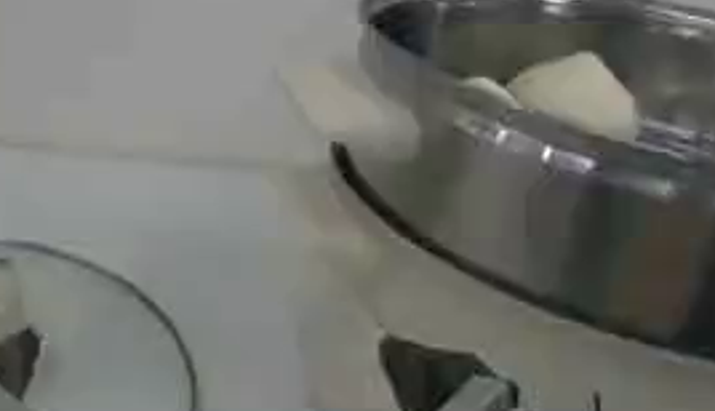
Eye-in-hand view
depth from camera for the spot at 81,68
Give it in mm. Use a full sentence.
From the lens, the spot at 81,68 is about 696 mm away.

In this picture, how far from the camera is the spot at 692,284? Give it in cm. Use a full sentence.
The z-distance from the camera to the spot at 692,284 is 33.6 cm.

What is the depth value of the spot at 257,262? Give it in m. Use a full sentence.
The distance from the camera to the spot at 257,262 is 0.633 m.

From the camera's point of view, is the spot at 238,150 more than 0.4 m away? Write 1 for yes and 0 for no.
1

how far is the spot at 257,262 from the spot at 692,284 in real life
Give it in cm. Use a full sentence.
Between the spot at 692,284 and the spot at 257,262, the distance is 35.0 cm.

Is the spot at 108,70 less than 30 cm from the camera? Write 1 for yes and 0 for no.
0

